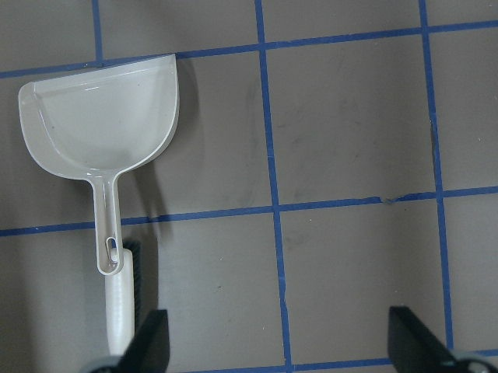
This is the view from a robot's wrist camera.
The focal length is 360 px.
Quick sanity check: is the handle seen at (x=106, y=203) closer than 20cm to the end effector tips? Answer yes or no.
No.
